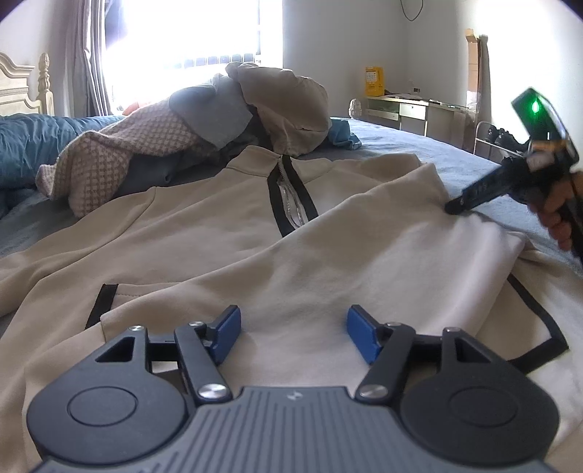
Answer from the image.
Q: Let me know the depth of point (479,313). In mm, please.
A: 141 millimetres
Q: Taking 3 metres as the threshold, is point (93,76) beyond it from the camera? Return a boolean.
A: false
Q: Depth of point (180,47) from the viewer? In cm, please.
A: 195.1 centimetres
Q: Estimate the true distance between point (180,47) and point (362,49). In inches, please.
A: 68.0 inches
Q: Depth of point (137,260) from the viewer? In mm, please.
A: 214 millimetres
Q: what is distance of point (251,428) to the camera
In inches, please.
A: 2.0 inches
